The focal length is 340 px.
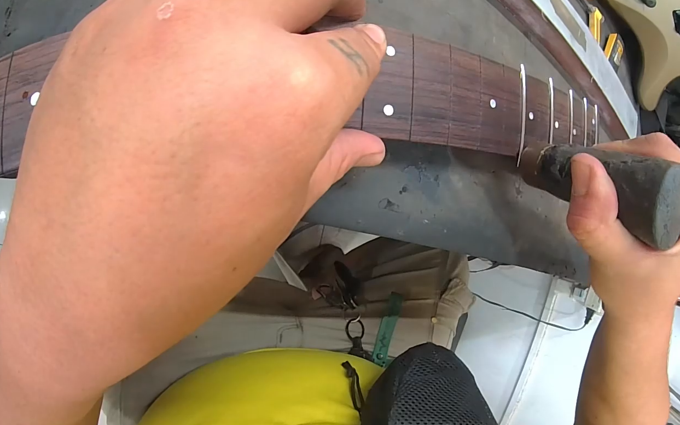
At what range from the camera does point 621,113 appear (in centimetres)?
27.2

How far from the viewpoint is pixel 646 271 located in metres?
0.111

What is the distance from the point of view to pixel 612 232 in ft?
0.372

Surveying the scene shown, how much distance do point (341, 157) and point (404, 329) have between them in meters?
0.377

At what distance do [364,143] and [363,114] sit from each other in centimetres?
1.7

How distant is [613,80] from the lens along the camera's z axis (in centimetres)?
25.7

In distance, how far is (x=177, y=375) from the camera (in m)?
0.284

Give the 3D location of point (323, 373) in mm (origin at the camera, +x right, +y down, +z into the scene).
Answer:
(-19, 152, 295)

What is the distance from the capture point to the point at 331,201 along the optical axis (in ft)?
0.541

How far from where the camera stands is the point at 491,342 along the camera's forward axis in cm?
85.3

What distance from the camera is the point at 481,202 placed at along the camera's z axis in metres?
0.211

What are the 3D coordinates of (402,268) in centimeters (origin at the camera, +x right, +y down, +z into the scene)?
(9.6, 8.6, 50.3)

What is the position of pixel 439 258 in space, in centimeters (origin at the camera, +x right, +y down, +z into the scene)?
(15.7, 7.2, 51.6)

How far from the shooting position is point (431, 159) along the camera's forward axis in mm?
188
